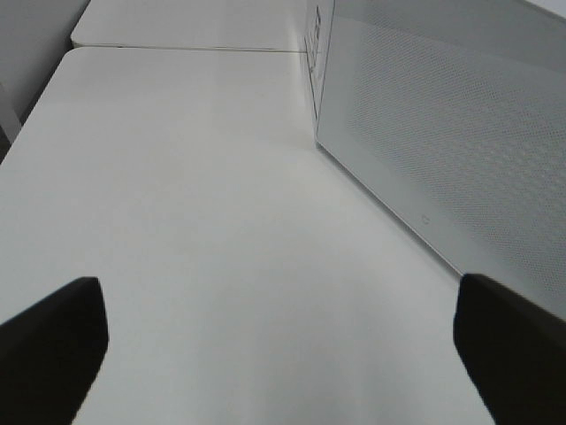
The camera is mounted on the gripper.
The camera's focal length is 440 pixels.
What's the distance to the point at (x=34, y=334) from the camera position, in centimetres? 8.8 cm
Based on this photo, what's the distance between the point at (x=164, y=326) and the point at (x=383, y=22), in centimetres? 32.0 cm
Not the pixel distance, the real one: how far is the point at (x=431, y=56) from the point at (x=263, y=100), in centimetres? 28.7 cm
